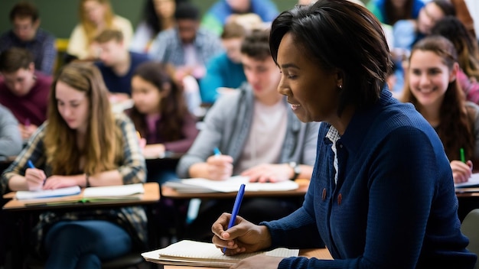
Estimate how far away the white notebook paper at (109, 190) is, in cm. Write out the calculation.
Edge pixels: (82, 193), (144, 189)
True span ≈ 25.7 cm
Span in pixels = √((144 - 82)² + (193 - 189)²) = 62 px
Focal length ≈ 630 px
Distance = focal length × true span / span in pixels = 630 × 25.7 / 62 = 261.1 cm
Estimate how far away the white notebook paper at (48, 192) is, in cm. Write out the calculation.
Edge pixels: (15, 196), (81, 190)
True span ≈ 27.6 cm
Span in pixels = √((81 - 15)² + (196 - 190)²) = 66 px
Distance = focal length × true span / span in pixels = 630 × 27.6 / 66 = 263.5 cm
